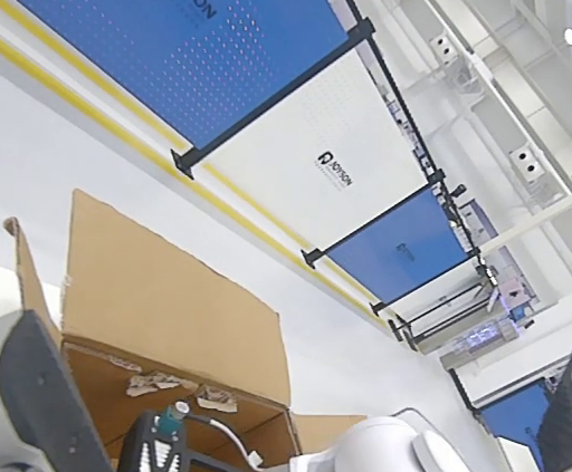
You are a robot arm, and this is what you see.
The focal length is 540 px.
which of pixel x=183, y=16 and the box at x=167, y=317 does the camera see from farther away pixel x=183, y=16
Give me the depth of pixel x=198, y=292. Give it in m. 0.5 metres
How far does the camera sit from pixel x=314, y=23, in m? 2.5 metres
Identify the one closer to the camera: pixel x=394, y=309 or pixel x=542, y=239. pixel x=394, y=309
I'd like to know the distance between pixel x=314, y=23 and the box at x=167, y=317. Give it in m. 2.3 metres
Report the depth value at pixel x=58, y=93. Give it in m. 2.3 metres
Can you tell how far pixel x=417, y=215 is from the camera, in m? 3.9 metres
Find the distance between pixel x=198, y=292 and pixel x=417, y=215. Give it in m. 3.6 metres
